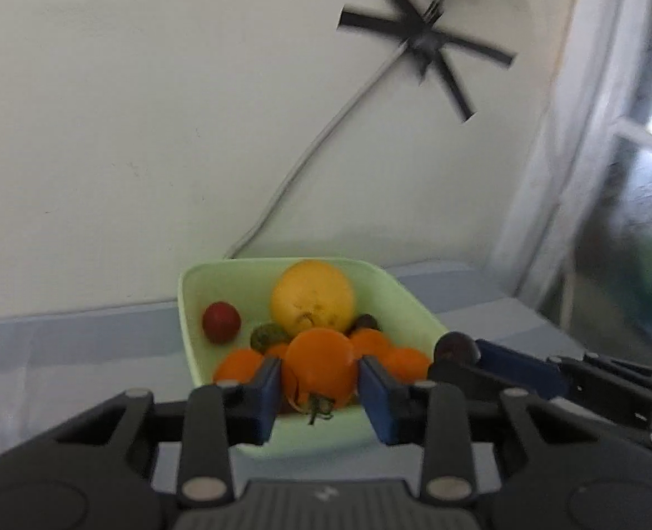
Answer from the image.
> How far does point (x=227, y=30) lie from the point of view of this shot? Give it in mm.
around 254 mm
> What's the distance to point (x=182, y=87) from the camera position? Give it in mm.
around 262 mm
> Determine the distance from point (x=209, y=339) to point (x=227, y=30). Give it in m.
around 0.23 m
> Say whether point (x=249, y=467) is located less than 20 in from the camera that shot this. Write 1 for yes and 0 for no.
1
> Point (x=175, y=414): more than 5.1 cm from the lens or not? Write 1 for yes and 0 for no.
1
